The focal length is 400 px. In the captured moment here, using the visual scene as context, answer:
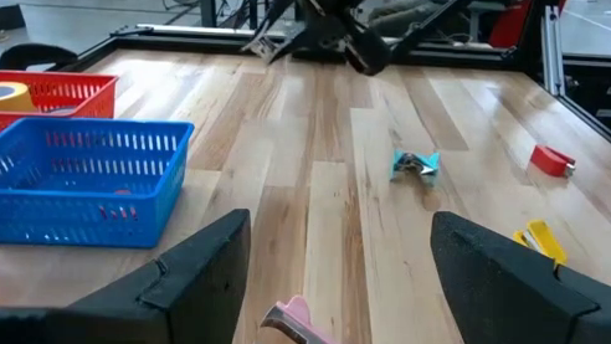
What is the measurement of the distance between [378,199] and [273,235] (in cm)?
10.8

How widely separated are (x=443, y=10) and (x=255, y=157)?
1.541 feet

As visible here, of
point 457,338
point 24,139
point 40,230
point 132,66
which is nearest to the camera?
point 457,338

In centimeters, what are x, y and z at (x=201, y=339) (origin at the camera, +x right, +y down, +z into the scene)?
(-1.8, 3.0, 7.1)

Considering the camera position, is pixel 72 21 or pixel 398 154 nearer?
pixel 398 154

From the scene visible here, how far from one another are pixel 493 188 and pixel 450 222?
339 mm

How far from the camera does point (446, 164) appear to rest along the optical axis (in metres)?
0.434

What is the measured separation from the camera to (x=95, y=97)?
0.408 m

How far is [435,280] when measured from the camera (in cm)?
29.5

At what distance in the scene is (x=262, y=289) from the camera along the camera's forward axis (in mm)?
281

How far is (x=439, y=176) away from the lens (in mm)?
411

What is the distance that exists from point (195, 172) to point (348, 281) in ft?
0.646

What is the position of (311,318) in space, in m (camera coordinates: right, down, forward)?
(0.004, 0.095, 0.263)

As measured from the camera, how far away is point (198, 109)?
1.736 ft

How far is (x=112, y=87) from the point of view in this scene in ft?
1.461

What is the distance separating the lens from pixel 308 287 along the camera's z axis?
28.5 centimetres

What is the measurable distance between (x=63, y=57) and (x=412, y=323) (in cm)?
61.0

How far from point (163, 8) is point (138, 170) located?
11.660 feet

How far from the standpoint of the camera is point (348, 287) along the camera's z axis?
0.939ft

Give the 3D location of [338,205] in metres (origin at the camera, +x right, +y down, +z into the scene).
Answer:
(0.030, 0.030, 0.366)

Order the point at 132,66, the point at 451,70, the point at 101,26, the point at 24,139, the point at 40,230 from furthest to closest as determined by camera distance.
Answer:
the point at 101,26
the point at 451,70
the point at 132,66
the point at 24,139
the point at 40,230

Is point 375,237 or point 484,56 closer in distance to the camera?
point 375,237
